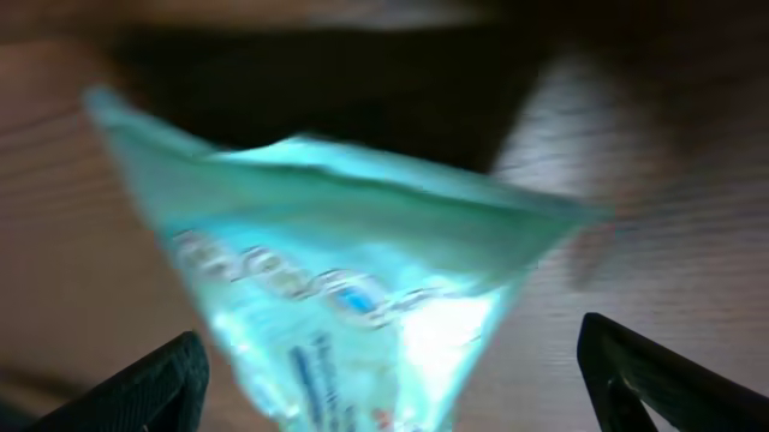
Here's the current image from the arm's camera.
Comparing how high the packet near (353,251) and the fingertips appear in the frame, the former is higher.
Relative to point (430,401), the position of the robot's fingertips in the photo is higher.
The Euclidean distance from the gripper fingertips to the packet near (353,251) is 4 centimetres.
